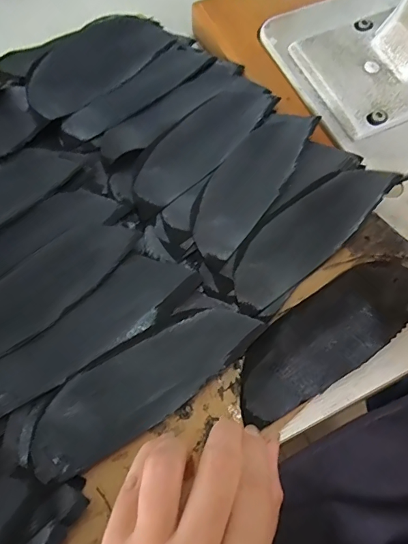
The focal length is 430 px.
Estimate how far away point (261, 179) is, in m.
0.295
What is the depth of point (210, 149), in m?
0.306
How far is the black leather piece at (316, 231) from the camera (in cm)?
28.0
